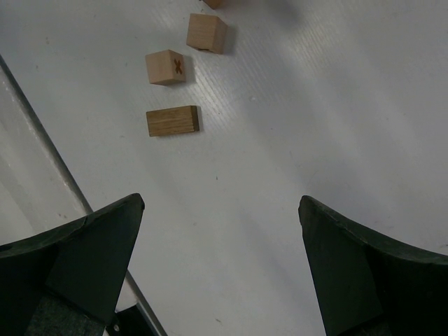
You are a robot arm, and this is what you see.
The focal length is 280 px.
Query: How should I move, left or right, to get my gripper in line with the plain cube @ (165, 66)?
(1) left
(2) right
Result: (1) left
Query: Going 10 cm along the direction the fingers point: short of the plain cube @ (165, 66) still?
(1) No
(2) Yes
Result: (2) Yes
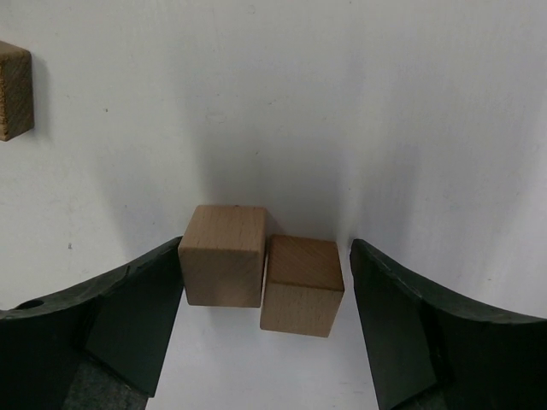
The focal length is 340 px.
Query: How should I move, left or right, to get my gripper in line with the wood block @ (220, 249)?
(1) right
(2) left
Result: (2) left
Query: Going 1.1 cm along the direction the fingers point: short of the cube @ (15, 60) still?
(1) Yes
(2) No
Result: (1) Yes
